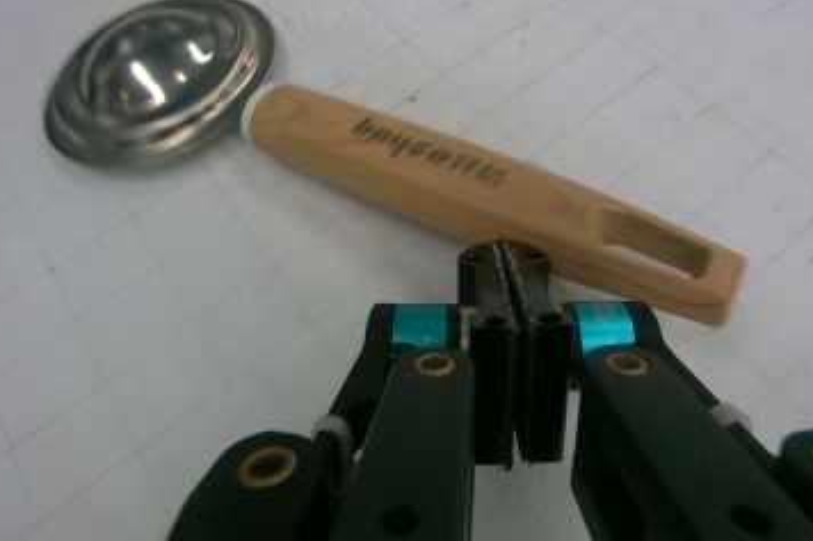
The wooden handle — real length? Round it. -> 0.12 metres
Quick one: depth of the wooden handle? Round it. -> 0.11 metres
